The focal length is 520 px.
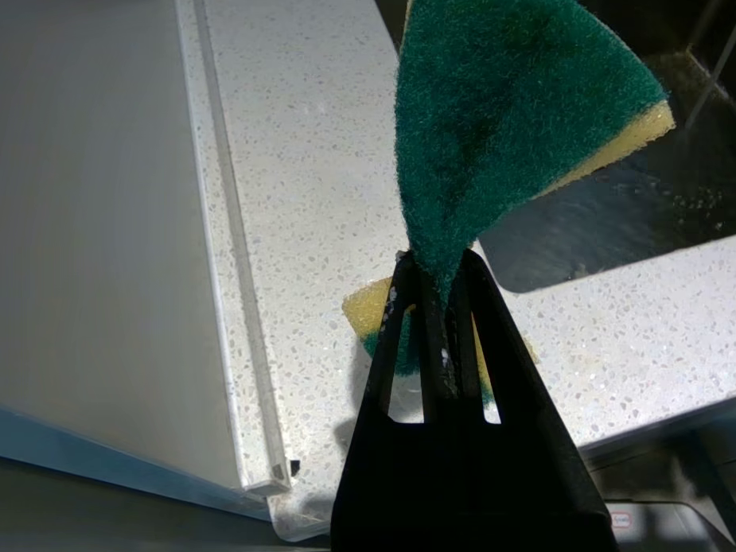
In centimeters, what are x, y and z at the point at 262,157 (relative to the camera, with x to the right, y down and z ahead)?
(-8.2, -9.3, 41.5)

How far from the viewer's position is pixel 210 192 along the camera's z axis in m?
0.347

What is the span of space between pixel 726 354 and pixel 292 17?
45.2 cm

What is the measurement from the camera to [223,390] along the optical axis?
0.932 ft

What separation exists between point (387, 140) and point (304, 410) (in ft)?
0.728

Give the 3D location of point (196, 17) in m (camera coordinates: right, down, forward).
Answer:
(-0.138, -0.208, 0.429)

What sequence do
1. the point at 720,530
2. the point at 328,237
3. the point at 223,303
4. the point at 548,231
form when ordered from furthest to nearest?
1. the point at 720,530
2. the point at 548,231
3. the point at 328,237
4. the point at 223,303

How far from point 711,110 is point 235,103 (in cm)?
65.9

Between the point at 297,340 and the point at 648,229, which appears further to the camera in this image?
the point at 648,229

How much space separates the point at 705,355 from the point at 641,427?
0.218 feet

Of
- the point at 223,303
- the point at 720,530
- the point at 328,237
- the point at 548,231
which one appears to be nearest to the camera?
the point at 223,303

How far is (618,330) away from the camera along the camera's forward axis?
1.078 ft

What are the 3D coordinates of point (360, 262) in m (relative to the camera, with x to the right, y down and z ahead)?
(-0.005, -0.009, 0.368)

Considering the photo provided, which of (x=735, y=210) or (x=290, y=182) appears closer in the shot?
(x=290, y=182)

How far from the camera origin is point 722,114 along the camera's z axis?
70.4 cm

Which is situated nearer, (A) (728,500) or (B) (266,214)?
(B) (266,214)

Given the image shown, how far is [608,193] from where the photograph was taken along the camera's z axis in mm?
650

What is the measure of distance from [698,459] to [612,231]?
586mm

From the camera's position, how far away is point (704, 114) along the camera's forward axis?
2.326ft

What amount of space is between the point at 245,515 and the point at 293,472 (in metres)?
0.037

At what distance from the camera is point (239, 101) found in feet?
1.454

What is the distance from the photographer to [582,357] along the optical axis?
0.322 m

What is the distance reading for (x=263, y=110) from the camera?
437 millimetres
